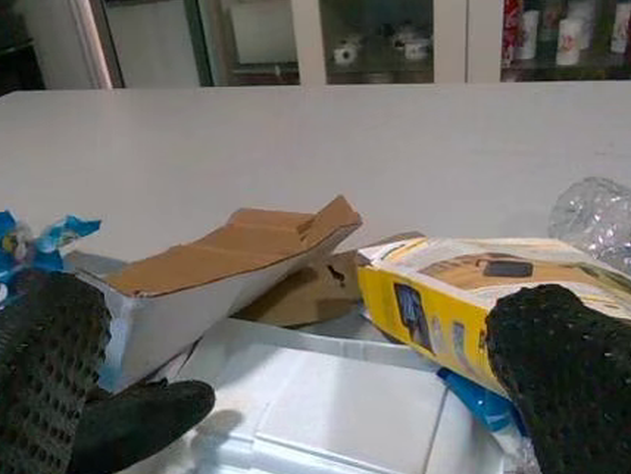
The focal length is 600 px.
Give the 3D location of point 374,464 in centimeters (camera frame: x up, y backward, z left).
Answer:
(-7.8, -20.5, -2.0)

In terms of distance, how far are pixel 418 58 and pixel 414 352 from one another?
3.606ft

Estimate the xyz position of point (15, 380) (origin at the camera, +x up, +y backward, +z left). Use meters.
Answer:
(-0.016, -0.065, 0.034)

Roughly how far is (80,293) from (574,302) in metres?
0.07

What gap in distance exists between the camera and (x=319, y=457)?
0.694 feet

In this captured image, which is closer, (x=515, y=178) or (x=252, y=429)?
(x=252, y=429)

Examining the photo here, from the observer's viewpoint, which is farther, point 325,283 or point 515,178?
point 515,178

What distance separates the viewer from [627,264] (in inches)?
10.97

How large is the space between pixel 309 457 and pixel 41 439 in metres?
0.15

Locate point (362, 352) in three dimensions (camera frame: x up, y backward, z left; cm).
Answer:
(-5.0, -26.0, -2.0)

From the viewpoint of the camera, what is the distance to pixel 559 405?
0.08 metres

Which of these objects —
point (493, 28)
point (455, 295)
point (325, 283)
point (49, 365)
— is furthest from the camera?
point (493, 28)

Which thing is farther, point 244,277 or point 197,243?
point 197,243

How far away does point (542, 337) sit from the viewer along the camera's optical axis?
86 millimetres

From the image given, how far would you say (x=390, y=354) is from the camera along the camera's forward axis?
25.6 centimetres

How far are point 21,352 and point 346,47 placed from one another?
1304 millimetres

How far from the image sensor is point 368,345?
263mm

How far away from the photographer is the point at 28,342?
0.07 meters

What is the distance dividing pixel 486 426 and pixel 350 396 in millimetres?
51

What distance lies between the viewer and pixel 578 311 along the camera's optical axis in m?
0.09

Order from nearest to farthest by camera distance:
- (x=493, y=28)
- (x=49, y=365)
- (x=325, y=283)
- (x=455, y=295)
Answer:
(x=49, y=365), (x=455, y=295), (x=325, y=283), (x=493, y=28)

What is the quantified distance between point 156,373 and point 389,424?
0.10 m

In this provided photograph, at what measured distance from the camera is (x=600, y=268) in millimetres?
251
